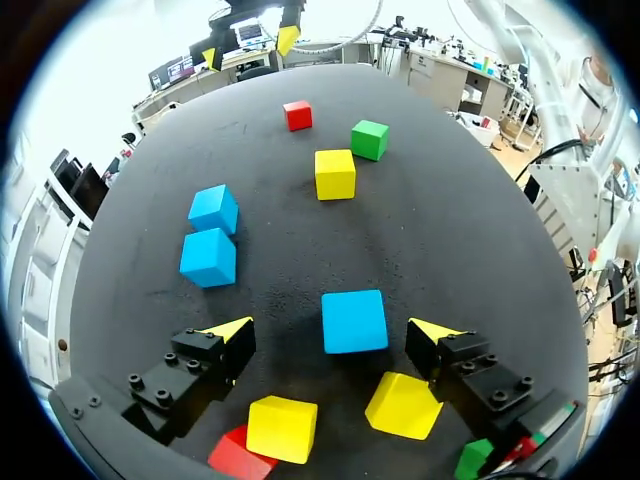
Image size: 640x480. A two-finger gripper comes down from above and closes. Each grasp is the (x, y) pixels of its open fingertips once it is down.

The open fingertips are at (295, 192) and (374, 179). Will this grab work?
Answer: Yes

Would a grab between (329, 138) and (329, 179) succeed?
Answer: No

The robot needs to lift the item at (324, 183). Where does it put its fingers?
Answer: [[305, 184], [365, 179]]

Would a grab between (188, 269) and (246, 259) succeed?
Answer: Yes

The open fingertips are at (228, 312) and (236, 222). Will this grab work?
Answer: No

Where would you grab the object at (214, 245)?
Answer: [[181, 252], [263, 273]]

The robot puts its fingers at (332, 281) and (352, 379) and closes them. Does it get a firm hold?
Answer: Yes

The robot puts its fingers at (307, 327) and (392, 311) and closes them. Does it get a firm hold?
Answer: Yes

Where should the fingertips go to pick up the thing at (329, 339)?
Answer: [[306, 329], [395, 323]]

